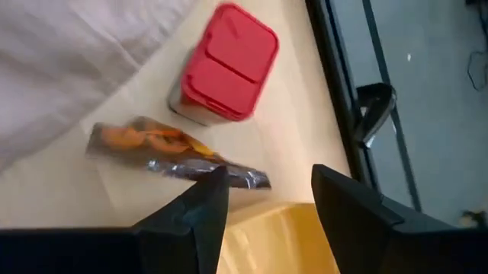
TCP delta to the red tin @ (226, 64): Left 2.1 centimetres, up 4.4 centimetres, forward 6.6 centimetres.
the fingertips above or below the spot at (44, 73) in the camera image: Below.
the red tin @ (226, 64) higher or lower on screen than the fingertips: Higher.
